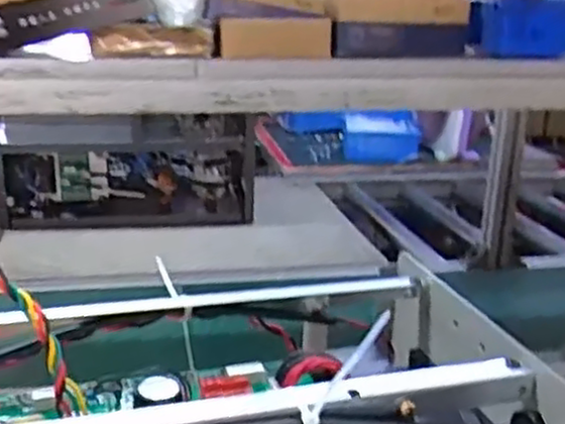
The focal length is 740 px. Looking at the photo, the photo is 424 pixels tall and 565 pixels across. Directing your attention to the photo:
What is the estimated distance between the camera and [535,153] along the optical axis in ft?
7.482

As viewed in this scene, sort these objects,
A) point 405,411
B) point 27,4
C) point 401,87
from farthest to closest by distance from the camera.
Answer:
point 401,87, point 27,4, point 405,411

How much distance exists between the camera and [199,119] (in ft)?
5.141

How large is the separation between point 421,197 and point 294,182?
34.4 cm

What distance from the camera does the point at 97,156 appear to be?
1.578m

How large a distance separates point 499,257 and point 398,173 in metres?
0.740

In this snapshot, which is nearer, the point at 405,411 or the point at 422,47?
the point at 405,411

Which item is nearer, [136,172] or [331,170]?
[136,172]

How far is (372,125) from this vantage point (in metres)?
2.243

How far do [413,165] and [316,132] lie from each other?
36.2 cm

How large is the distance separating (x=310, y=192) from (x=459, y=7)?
1.051 meters

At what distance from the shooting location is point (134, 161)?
1.597 metres

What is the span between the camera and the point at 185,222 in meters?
1.641

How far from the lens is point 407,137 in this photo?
2.096m

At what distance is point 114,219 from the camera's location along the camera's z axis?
5.302 ft

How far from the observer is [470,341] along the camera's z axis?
1.407ft

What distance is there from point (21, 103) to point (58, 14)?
0.351 feet

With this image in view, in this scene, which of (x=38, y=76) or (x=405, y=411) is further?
(x=38, y=76)

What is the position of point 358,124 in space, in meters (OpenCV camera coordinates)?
(0.232, -0.266, 2.256)

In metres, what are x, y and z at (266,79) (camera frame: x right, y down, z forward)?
(-0.018, -0.150, 0.836)

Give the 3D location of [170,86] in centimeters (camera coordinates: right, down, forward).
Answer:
(-12.9, -14.4, 84.2)

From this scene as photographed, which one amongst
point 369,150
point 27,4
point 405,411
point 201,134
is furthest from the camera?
point 369,150

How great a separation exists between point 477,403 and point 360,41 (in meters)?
0.579
